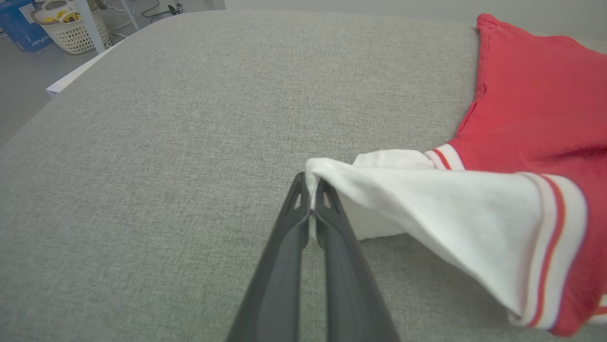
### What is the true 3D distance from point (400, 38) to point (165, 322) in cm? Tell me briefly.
Around 32.6 cm, point to point.

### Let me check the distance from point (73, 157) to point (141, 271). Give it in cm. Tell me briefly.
It comes to 11.4 cm.

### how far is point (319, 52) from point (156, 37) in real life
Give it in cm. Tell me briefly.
Estimated: 21.9 cm.

